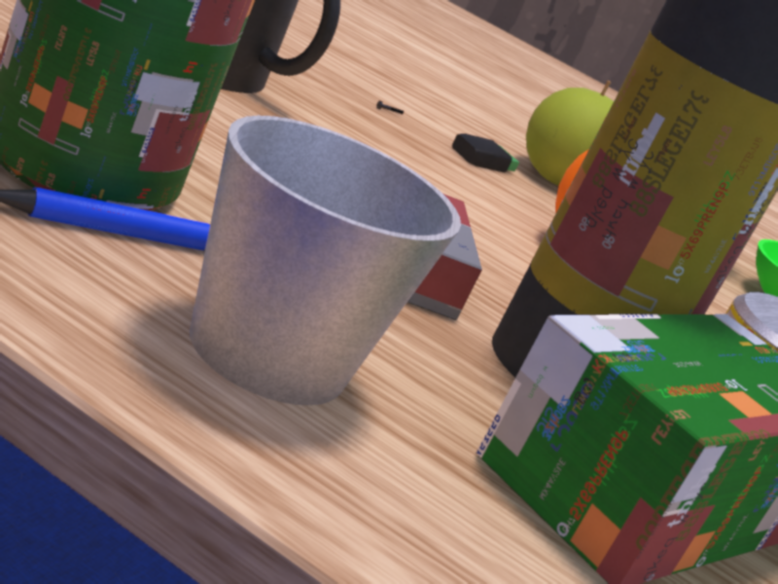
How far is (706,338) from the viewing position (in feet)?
1.571

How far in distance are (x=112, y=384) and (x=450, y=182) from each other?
1.230ft

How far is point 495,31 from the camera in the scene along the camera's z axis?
4.084 ft

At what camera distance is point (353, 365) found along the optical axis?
1.427 feet

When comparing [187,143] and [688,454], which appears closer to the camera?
[688,454]

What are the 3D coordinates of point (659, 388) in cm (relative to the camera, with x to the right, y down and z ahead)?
(9.0, 3.2, 41.3)

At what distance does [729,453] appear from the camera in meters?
0.404

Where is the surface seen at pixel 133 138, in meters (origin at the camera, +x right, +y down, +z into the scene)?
(-0.100, -0.060, 0.486)

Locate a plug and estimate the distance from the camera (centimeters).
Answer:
[483,153], 78.3 centimeters

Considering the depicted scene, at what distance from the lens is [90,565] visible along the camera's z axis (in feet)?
4.595

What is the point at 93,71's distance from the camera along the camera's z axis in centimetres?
47.0

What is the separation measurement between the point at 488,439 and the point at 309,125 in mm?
133

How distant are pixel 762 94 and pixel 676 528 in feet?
0.548

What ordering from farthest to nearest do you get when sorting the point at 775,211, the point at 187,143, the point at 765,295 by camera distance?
the point at 775,211 > the point at 765,295 > the point at 187,143

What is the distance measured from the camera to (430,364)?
0.506 m

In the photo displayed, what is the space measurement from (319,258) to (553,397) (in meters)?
0.099

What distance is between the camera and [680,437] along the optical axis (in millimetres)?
395

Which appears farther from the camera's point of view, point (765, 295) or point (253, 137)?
point (765, 295)
